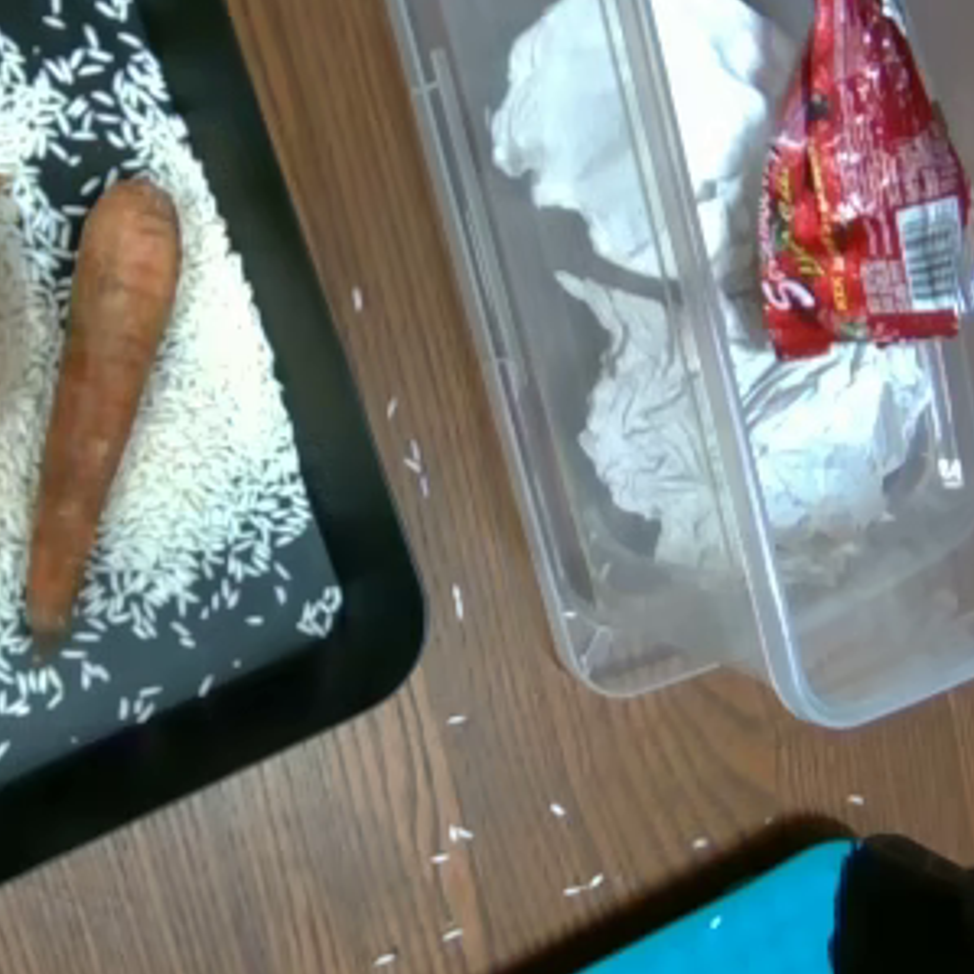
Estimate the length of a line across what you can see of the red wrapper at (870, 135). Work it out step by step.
Actual size ~ 4.9 cm
Opposite edges: (776, 135), (946, 135)
Size in the image = 946 - 776 = 170 px
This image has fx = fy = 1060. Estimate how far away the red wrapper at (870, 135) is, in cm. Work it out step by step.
Distance from the camera = focal length * actual size / size in the image = 1060 * 4.9 / 170 = 30.6 cm
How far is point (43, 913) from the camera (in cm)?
29.7
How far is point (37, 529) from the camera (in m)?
0.275
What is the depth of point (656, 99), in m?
0.254
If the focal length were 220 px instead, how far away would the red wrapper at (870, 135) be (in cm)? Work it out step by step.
Distance from the camera = focal length * actual size / size in the image = 220 * 4.9 / 170 = 6.3 cm
